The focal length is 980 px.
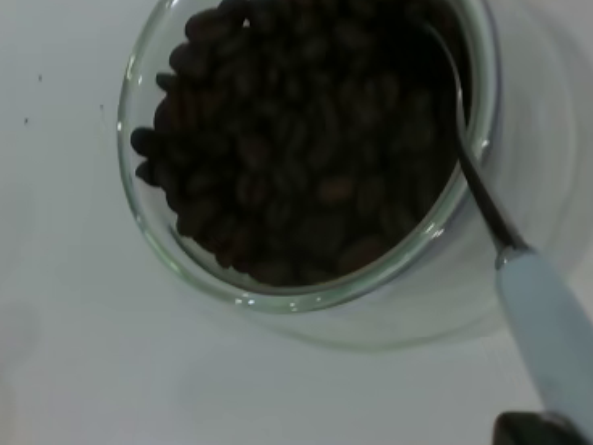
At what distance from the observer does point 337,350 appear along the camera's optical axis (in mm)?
275

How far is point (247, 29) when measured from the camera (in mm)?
225

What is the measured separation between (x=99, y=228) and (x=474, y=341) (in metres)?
0.13

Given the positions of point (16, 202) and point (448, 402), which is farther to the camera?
point (16, 202)

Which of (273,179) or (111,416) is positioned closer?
(273,179)

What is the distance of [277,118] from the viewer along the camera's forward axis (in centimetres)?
21.7

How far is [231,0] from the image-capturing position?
8.98 inches

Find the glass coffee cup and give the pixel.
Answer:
(311, 121)

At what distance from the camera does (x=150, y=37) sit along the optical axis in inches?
9.08

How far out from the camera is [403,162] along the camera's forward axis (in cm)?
20.5

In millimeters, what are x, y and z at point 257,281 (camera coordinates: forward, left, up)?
(204, 8, -12)

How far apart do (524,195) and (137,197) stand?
0.331 feet

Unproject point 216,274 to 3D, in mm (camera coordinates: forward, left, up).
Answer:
(208, 17, -11)

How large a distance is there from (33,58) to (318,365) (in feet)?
0.51

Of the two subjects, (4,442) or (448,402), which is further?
(4,442)

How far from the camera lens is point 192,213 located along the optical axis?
0.718 feet

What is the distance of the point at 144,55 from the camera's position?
0.23 m

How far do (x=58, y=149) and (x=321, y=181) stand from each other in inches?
5.92
